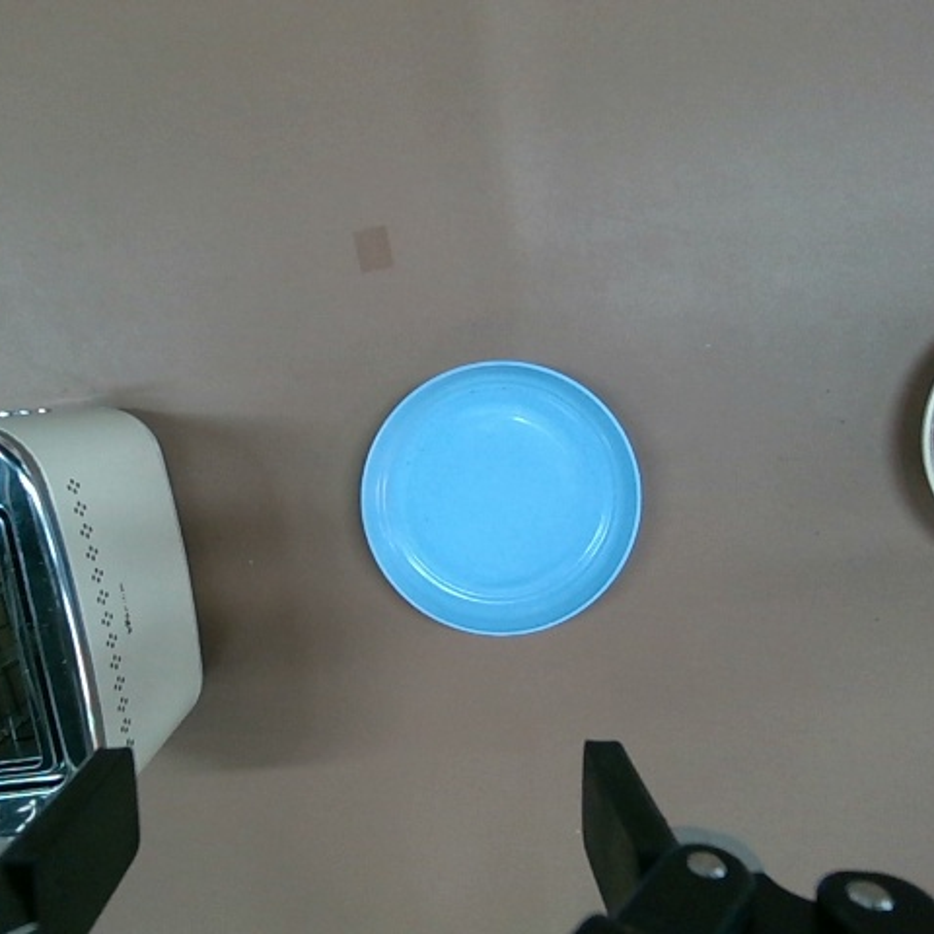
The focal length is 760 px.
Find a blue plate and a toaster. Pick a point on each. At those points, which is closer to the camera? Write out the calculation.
Blue plate: pixel (499, 471), depth ≈ 55.1 cm
Toaster: pixel (28, 520), depth ≈ 39.6 cm
Compare the depths: 39.6 < 55.1
Answer: toaster
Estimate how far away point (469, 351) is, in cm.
54.9
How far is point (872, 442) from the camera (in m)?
0.541
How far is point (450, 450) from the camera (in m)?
0.550
